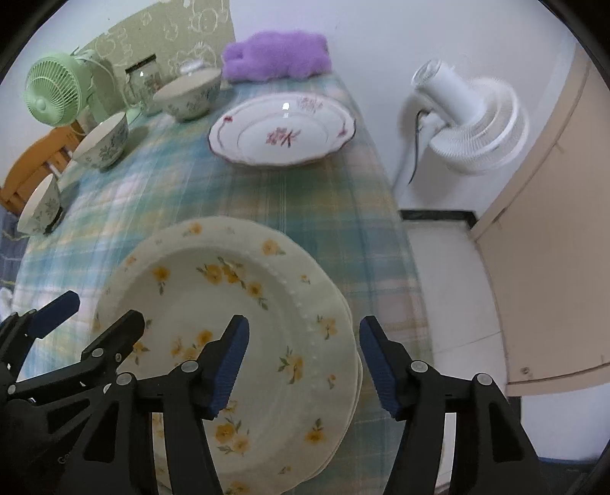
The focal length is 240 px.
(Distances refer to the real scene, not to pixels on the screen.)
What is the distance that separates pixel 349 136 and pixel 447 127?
1.218 ft

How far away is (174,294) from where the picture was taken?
0.530 feet

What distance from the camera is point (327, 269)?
7.48 inches

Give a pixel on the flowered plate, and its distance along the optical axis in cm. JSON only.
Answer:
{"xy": [229, 305], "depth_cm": 16.1}

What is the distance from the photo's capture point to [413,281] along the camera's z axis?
183 mm

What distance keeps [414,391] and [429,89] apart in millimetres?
499

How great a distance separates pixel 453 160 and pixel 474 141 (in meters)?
0.068

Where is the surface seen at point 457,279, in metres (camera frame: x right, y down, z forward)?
(0.714, 0.087, 0.920)

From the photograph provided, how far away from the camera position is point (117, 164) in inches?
11.28

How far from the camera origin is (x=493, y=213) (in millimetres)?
818

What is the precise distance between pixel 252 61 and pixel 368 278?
1.504ft

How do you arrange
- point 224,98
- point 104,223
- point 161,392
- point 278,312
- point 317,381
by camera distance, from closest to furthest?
point 161,392, point 317,381, point 278,312, point 104,223, point 224,98

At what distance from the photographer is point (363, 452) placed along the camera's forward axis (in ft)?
0.409

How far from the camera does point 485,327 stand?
31.81 inches

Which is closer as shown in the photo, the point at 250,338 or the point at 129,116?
the point at 250,338

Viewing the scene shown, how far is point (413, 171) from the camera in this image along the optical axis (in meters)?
0.545

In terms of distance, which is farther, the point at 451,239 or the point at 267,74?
the point at 451,239

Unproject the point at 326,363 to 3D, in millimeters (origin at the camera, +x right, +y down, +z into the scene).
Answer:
(13, 57, 122)
